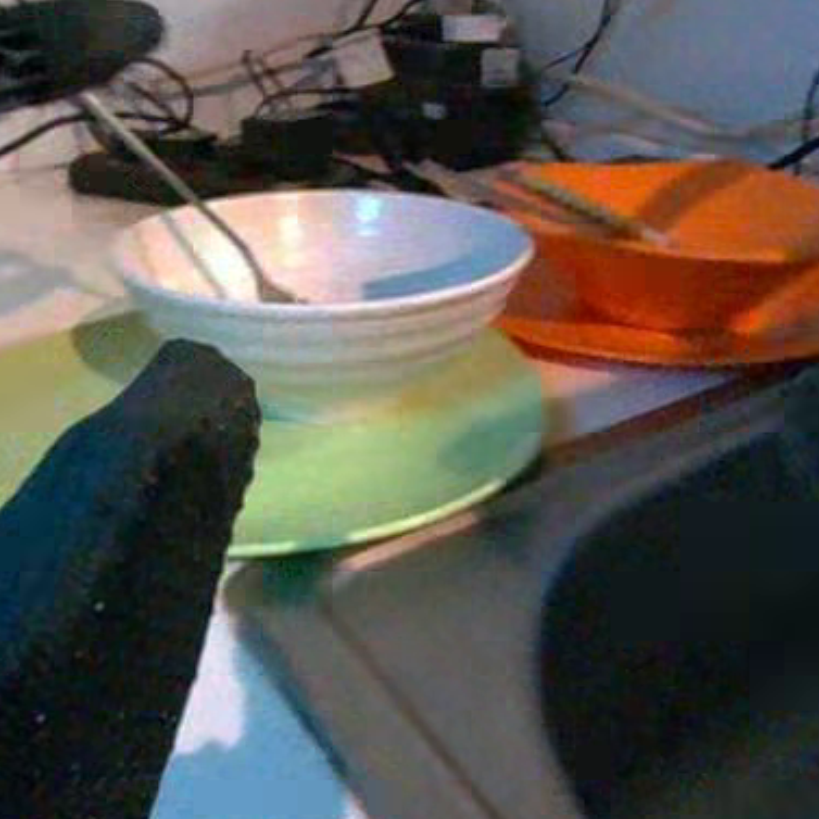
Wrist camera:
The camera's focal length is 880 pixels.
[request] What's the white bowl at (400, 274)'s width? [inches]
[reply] Approximately 5.1 inches.
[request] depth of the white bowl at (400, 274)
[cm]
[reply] Approximately 40.1 centimetres.
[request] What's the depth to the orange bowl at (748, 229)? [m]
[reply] It's roughly 0.492 metres from the lens.
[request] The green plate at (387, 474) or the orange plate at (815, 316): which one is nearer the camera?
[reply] Should be the green plate.
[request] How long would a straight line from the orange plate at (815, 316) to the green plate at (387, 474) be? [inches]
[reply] About 9.3 inches, straight-line.
